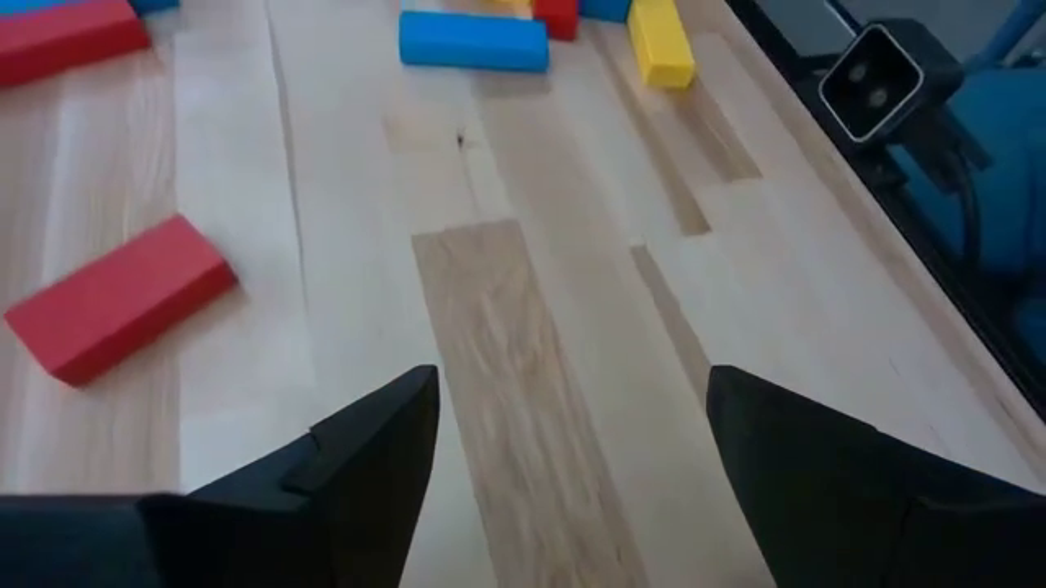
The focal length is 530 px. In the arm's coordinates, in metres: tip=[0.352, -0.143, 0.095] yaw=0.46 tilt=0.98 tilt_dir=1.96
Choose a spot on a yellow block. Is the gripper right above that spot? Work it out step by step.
Yellow block: at (659, 41)
Where the gripper would land: (534, 498)
Offset right in the picture ≈ 0.063 m
Offset up in the picture ≈ 0.229 m
Picture right, in the arm's axes = (cos(yaw), sin(yaw)) = (cos(0.46), sin(0.46)) = (0.896, 0.444)
Picture up, in the arm's axes = (-sin(yaw), cos(yaw)) = (-0.444, 0.896)
Move = offset right · picture right + offset up · picture up = 0.063 · (0.896, 0.444) + 0.229 · (-0.444, 0.896) = (-0.045, 0.233) m
Goal = tip + move = (0.352, -0.143) + (-0.045, 0.233) = (0.307, 0.090) m
Distance to move = √((-0.045)² + 0.233²) = 0.237 m
Lined up (within 0.02 m)? 0.237 ≥ 0.02, so no
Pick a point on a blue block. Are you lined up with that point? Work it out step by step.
Blue block: at (448, 40)
Where the gripper would land: (534, 498)
Offset right in the picture ≈ -0.047 m
Offset up in the picture ≈ 0.207 m
Picture right, in the arm's axes = (cos(yaw), sin(yaw)) = (cos(0.46), sin(0.46)) = (0.896, 0.444)
Picture up, in the arm's axes = (-sin(yaw), cos(yaw)) = (-0.444, 0.896)
Move = offset right · picture right + offset up · picture up = -0.047 · (0.896, 0.444) + 0.207 · (-0.444, 0.896) = (-0.134, 0.165) m
Goal = tip + move = (0.352, -0.143) + (-0.134, 0.165) = (0.218, 0.022) m
Distance to move = √((-0.134)² + 0.165²) = 0.213 m
Lined up (within 0.02 m)? 0.213 ≥ 0.02, so no
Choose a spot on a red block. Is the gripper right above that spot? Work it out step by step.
Red block: at (95, 316)
Where the gripper would land: (534, 498)
Offset right in the picture ≈ -0.146 m
Offset up in the picture ≈ 0.046 m
Picture right, in the arm's axes = (cos(yaw), sin(yaw)) = (cos(0.46), sin(0.46)) = (0.896, 0.444)
Picture up, in the arm's axes = (-sin(yaw), cos(yaw)) = (-0.444, 0.896)
Move = offset right · picture right + offset up · picture up = -0.146 · (0.896, 0.444) + 0.046 · (-0.444, 0.896) = (-0.151, -0.024) m
Goal = tip + move = (0.352, -0.143) + (-0.151, -0.024) = (0.201, -0.167) m
Distance to move = √((-0.151)² + (-0.024)²) = 0.153 m
Lined up (within 0.02 m)? 0.153 ≥ 0.02, so no
